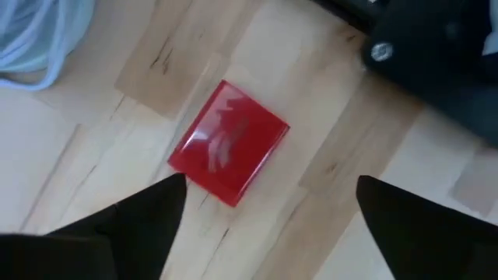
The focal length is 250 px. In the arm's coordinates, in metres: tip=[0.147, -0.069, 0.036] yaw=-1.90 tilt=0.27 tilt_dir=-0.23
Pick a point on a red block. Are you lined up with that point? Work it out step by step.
Red block: pixel (229, 144)
Where the gripper would land: (267, 161)
Offset right in the image ≈ -0.023 m
Offset up in the image ≈ 0.013 m
Image right, in the arm's axes = (cos(yaw), sin(yaw)) = (cos(-1.90), sin(-1.90)) = (-0.323, -0.946)
Image up, in the arm's axes = (-sin(yaw), cos(yaw)) = (0.946, -0.323)
Move = offset right * image right + offset up * image up = -0.023 * (-0.323, -0.946) + 0.013 * (0.946, -0.323) = (0.020, 0.018) m
Goal = tip + move = (0.147, -0.069) + (0.020, 0.018) = (0.167, -0.051) m
Distance to move = sqrt(0.020^2 + 0.018^2) = 0.027 m
Lined up (within 0.02 m)? 0.027 >= 0.02, so no
